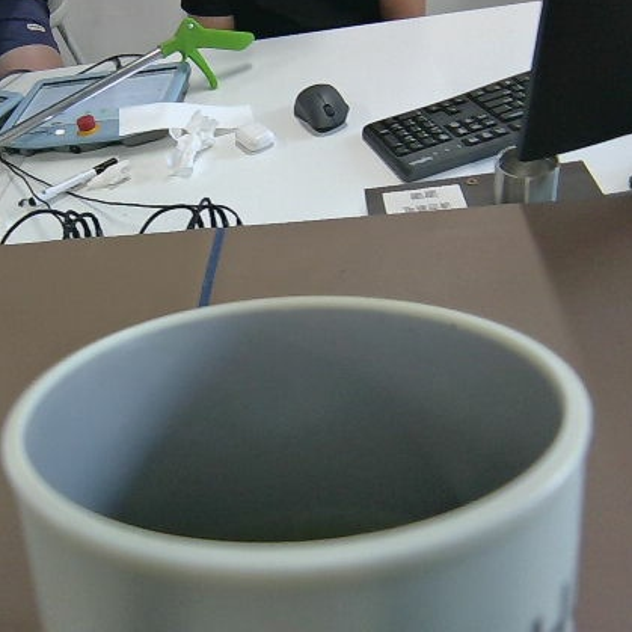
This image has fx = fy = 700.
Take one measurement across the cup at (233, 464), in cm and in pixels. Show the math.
Actual size ≈ 12.0 cm
Endpoints: (3, 464), (584, 464)
Size in pixels = 584 - 3 = 581 px
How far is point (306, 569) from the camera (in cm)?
9.7
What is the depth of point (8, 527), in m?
0.495
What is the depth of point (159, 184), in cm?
97.7
